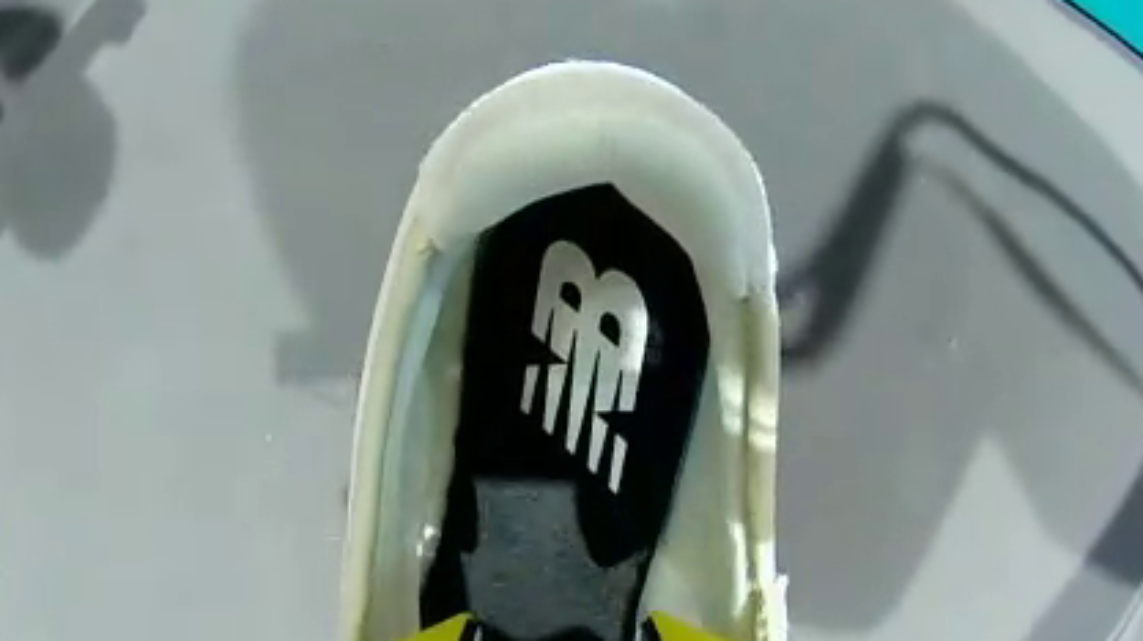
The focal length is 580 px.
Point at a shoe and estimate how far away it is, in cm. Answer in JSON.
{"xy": [568, 387], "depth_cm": 14.4}
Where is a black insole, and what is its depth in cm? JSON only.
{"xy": [587, 313], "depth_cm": 14.0}
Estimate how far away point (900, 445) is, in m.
0.197
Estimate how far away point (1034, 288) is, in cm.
18.8
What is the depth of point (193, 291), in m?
0.173
